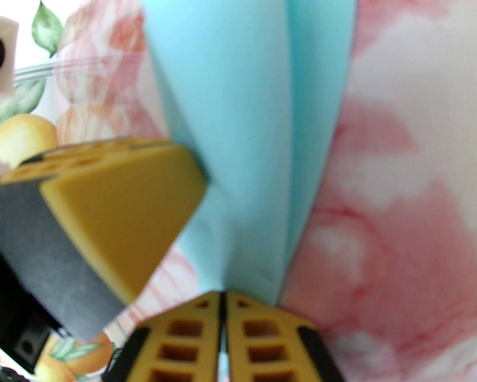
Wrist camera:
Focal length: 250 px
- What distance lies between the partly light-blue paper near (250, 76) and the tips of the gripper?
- 3.2 inches
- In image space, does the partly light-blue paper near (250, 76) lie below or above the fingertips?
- above
